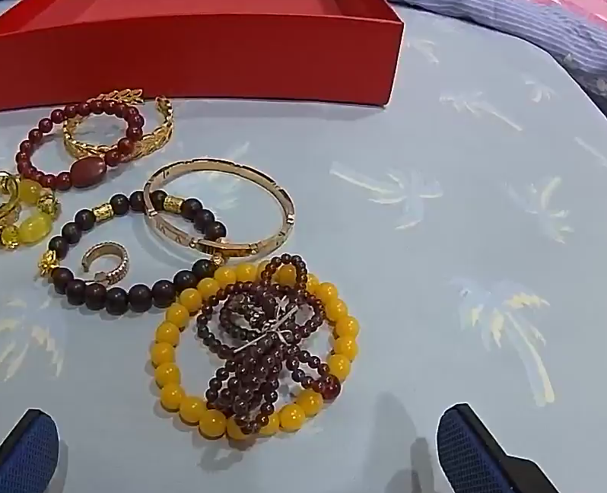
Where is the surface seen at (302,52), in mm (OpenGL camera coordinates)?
(1, 99, -226)

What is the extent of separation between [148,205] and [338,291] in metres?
0.076

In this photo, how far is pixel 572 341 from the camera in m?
0.155

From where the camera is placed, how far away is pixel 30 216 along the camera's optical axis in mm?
176

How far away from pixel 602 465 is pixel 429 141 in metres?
0.172

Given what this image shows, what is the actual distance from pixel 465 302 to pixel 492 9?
0.367 meters

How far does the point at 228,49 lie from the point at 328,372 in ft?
0.555

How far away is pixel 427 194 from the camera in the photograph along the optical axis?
8.03 inches

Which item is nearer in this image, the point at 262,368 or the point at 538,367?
the point at 262,368

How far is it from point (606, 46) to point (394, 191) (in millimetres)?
396

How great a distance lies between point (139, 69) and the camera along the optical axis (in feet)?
0.741

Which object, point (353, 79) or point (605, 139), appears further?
point (605, 139)

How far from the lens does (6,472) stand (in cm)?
7.4

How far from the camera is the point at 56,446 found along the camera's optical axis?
0.338 feet

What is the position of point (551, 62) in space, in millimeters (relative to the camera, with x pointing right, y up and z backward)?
(236, 174, -376)

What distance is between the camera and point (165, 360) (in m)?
0.131

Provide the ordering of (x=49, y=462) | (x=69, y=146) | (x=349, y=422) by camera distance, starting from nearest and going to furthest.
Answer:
(x=49, y=462), (x=349, y=422), (x=69, y=146)

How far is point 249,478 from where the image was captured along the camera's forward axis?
0.113 metres

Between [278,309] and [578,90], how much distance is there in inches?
13.83

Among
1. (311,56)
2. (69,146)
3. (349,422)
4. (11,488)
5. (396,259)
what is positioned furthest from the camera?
(311,56)

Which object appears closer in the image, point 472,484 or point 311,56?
point 472,484

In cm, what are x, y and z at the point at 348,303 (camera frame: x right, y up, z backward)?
(1.5, -1.9, -15.8)

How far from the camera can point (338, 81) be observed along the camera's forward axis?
240 millimetres
